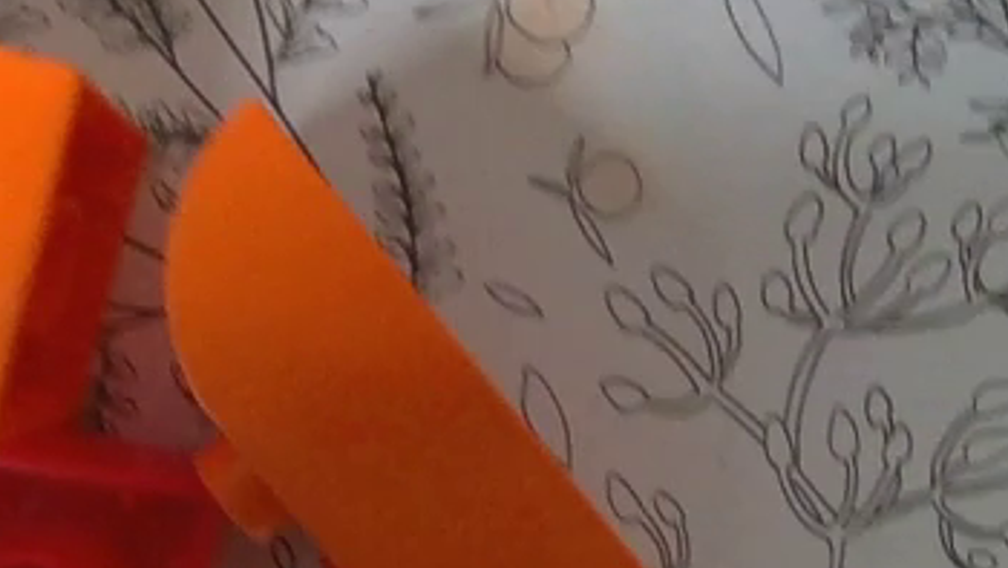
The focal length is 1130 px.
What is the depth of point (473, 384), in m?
0.090
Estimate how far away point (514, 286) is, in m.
0.121
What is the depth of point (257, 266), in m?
0.089
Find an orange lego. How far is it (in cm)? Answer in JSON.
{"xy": [370, 433], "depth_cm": 9.0}
